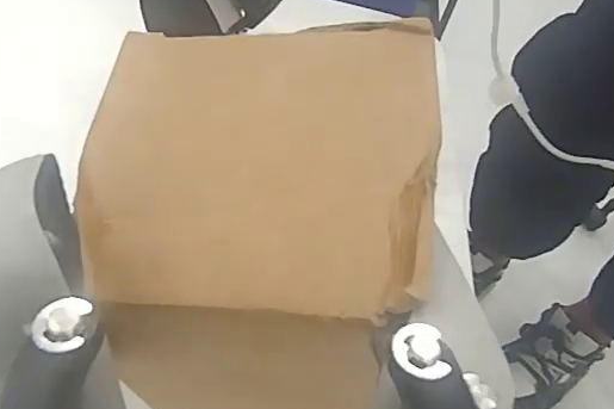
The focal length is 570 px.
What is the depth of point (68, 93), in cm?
36.0
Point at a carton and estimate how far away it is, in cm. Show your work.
Pixel: (259, 181)
Opposite edges: (79, 232), (438, 232)
Size in the image = 438 - 79 = 359 px
Physical size ≈ 6.4 cm
Distance = focal length * physical size / size in the image = 570 * 6.4 / 359 = 10.2 cm
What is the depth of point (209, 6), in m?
0.283
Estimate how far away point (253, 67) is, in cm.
11.9
